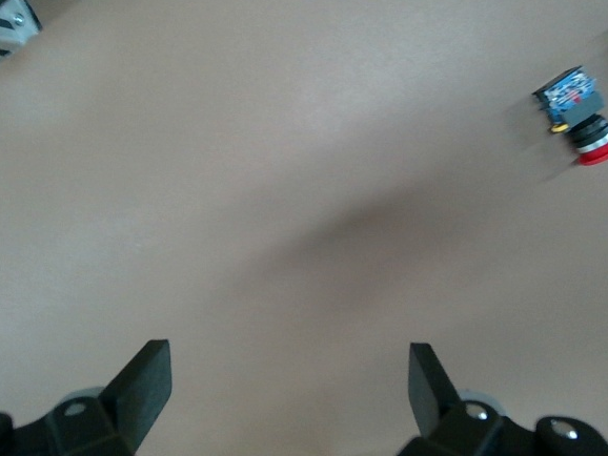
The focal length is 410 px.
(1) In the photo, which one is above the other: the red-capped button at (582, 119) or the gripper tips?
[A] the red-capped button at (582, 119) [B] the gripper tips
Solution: A
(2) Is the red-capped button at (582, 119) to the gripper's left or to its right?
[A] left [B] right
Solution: B
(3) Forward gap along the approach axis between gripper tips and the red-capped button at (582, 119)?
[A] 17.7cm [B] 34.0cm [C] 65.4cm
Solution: A
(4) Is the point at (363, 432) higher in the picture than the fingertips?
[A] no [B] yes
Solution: A
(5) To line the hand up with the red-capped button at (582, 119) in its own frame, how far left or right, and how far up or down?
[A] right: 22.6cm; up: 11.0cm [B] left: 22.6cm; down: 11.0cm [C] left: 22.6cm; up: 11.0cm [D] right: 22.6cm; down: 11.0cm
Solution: A
